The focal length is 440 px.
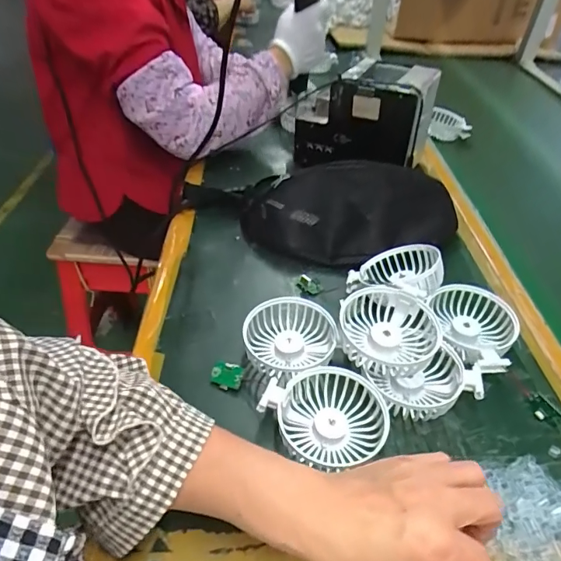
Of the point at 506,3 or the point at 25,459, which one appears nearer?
the point at 25,459

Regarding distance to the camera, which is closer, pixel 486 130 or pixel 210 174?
pixel 210 174

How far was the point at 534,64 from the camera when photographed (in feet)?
3.920

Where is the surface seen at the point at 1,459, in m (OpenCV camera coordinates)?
(-0.127, 0.082, 0.199)

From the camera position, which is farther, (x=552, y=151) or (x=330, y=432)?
(x=552, y=151)

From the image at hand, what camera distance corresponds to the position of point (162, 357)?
44.0 centimetres

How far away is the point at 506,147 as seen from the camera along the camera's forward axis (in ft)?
3.517

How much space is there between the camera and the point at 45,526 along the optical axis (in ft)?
0.643

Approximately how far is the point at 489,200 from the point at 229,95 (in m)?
0.782

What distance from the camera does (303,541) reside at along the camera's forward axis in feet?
0.878

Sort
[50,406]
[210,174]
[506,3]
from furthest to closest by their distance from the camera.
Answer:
[506,3] → [210,174] → [50,406]

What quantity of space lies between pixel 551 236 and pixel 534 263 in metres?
0.083

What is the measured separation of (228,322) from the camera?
18.59 inches

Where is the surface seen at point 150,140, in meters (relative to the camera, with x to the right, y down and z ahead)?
(-0.221, -0.238, 0.742)

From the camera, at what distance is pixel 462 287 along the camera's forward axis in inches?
18.66

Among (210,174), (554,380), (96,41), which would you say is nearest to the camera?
(554,380)

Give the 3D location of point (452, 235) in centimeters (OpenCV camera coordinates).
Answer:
(22.0, -5.7, 55.9)

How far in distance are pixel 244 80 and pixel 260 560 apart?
0.701 metres

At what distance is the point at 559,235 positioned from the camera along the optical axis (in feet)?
3.690

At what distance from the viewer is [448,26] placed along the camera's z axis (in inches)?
47.72

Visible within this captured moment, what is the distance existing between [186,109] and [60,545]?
62.4 cm

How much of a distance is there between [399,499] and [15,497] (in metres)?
0.205

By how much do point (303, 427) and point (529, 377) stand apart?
0.752ft
